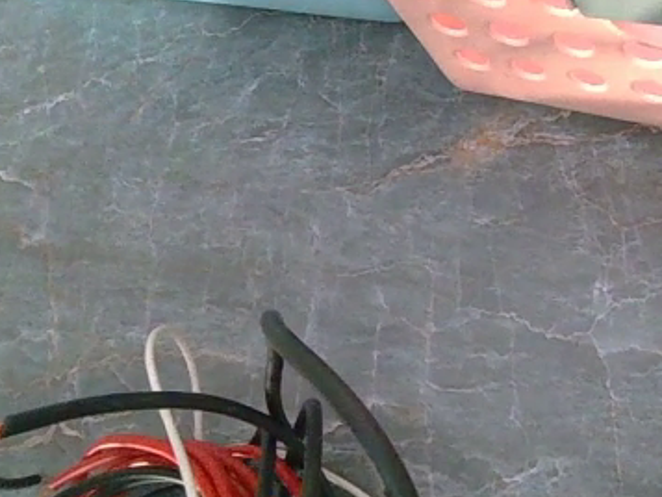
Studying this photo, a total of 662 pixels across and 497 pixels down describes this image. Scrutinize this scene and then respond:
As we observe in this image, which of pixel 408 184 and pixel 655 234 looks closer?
pixel 655 234

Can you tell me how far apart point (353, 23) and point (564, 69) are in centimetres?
8.8

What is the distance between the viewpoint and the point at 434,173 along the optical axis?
0.195 meters

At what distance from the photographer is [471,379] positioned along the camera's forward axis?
0.566 feet

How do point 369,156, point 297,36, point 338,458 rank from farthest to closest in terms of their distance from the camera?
point 297,36 > point 369,156 > point 338,458

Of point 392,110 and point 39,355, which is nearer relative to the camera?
point 392,110

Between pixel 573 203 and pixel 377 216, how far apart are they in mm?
54

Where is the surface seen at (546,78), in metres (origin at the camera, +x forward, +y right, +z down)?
(0.164, 0.050, -0.039)

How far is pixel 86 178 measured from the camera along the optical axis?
259mm

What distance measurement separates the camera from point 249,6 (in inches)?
9.74

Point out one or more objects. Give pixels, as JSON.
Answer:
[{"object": "black cable", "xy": [362, 429]}]

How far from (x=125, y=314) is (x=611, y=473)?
15.1 centimetres

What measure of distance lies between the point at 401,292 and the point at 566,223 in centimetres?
4.6

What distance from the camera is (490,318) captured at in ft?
0.574

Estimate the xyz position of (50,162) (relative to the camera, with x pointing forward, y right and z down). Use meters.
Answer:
(0.270, -0.096, -0.030)

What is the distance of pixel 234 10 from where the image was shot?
25.0 cm

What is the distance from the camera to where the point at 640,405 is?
15.1 cm

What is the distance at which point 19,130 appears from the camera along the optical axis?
0.284 m
